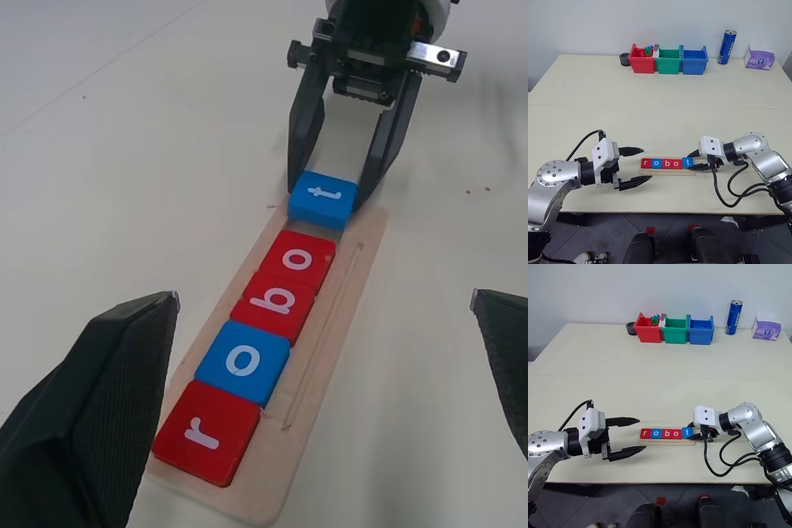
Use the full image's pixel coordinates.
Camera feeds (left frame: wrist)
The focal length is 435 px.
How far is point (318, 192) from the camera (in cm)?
22.7
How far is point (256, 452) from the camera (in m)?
0.157
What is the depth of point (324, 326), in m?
0.192
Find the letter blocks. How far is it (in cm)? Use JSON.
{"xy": [266, 340], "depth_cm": 18.1}
